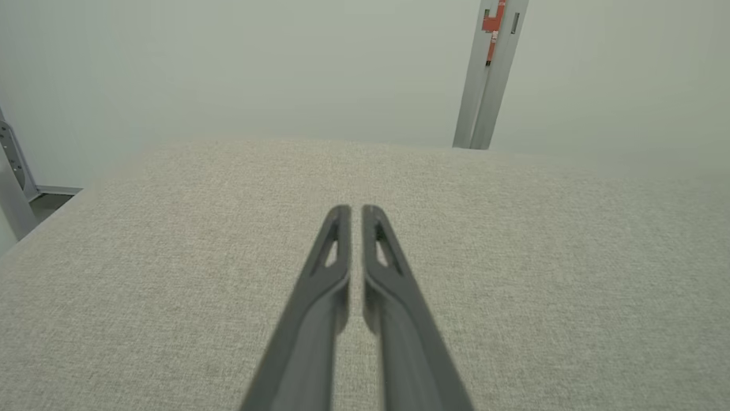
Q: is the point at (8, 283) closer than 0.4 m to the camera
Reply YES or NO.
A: YES
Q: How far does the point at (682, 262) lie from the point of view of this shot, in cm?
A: 30.8 cm
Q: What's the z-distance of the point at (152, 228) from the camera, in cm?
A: 31.0 cm
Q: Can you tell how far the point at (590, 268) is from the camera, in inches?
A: 11.6 in
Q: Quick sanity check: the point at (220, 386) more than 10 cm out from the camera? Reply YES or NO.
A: YES
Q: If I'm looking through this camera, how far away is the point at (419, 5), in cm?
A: 66.7 cm
